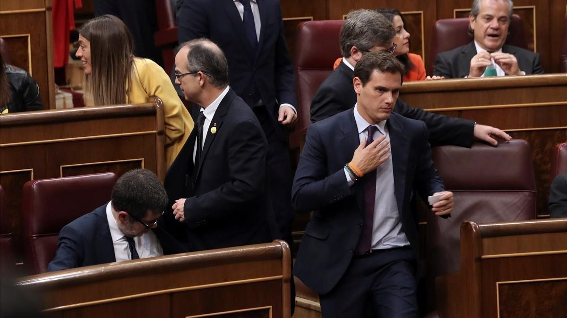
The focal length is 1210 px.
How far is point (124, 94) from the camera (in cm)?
530.7
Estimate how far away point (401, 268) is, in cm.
472.3
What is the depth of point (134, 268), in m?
4.17
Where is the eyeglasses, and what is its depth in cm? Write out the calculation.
Location: (181, 75)
Opposite edges: (176, 75), (209, 73)
Size in pixels = sqrt((209 - 176)^2 + (75 - 73)^2) = 33 px
Actual size ≈ 13.0 cm
Depth = focal length * actual size / size in pixels = 1210 * 13.0 / 33 = 476.7 cm
